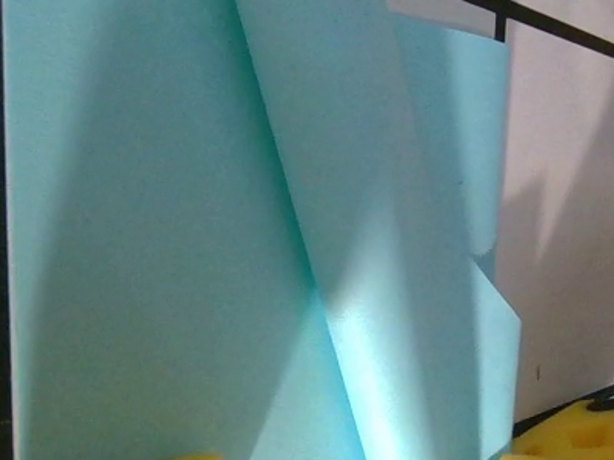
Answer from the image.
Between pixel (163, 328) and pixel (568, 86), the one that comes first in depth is pixel (163, 328).
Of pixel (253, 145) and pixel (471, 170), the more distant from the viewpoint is pixel (471, 170).
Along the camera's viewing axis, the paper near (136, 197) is 3in out.
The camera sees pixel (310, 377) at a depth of 4in.
